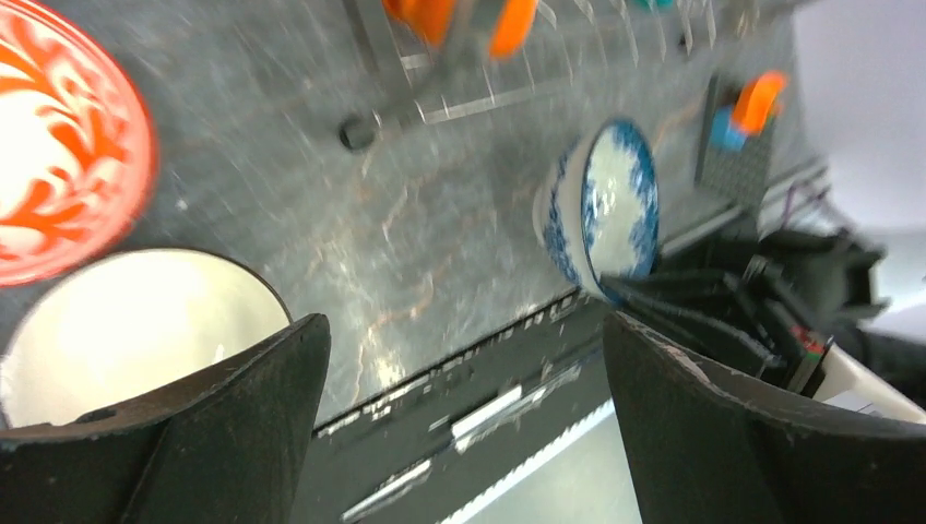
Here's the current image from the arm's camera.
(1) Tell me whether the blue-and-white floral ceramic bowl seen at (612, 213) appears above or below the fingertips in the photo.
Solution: above
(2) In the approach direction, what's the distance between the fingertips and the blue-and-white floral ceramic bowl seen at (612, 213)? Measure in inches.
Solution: 6.6 in
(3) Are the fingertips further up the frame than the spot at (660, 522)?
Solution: yes
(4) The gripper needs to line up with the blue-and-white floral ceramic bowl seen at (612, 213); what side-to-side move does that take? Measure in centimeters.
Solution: right 10.8 cm
